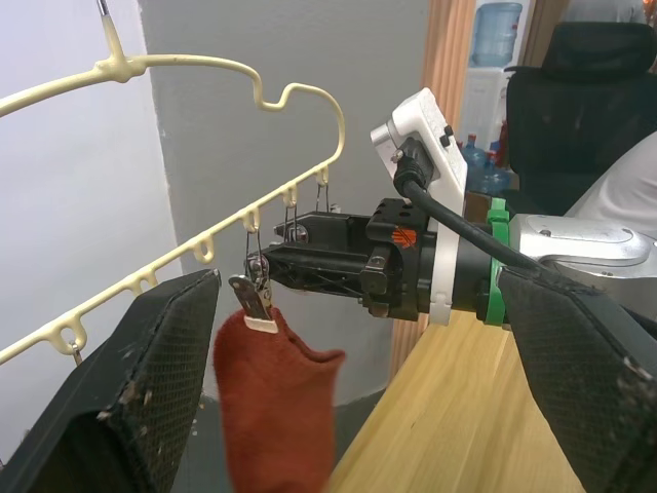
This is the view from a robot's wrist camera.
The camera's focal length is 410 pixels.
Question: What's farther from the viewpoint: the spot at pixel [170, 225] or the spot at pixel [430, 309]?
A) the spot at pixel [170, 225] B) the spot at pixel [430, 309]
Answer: A) the spot at pixel [170, 225]

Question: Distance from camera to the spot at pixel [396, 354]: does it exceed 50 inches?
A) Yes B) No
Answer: B) No

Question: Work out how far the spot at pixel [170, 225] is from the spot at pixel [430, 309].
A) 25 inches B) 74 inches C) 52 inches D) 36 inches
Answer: D) 36 inches

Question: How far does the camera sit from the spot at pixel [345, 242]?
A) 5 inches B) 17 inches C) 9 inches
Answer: C) 9 inches

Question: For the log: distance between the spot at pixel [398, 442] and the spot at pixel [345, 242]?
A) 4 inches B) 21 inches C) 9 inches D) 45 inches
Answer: C) 9 inches

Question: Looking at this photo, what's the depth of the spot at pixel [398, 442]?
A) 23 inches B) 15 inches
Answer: B) 15 inches

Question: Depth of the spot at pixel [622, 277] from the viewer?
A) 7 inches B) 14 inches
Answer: A) 7 inches

